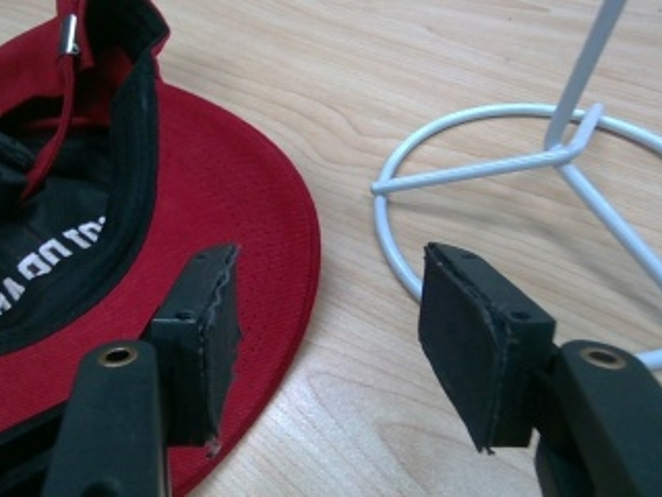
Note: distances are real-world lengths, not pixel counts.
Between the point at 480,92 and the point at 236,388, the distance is 7.7 inches.
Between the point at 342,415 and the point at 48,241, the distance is 5.4 inches.
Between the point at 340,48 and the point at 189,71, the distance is 3.7 inches.
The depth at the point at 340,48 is 11.0 inches.
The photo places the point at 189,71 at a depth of 10.8 inches.
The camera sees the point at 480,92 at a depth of 9.6 inches.
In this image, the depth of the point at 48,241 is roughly 7.0 inches.
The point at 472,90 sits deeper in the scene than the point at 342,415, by 4.0 inches.
